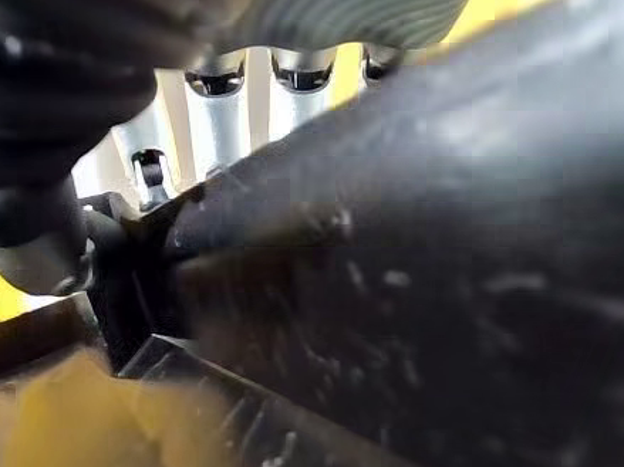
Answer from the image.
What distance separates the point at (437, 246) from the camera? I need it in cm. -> ~5.3 centimeters
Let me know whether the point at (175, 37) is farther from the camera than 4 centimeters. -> Yes
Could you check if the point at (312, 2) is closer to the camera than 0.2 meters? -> Yes
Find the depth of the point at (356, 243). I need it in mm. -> ~63 millimeters
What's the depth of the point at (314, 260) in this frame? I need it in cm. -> ~6.9 centimeters
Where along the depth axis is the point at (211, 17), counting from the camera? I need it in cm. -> ~6.2 centimeters
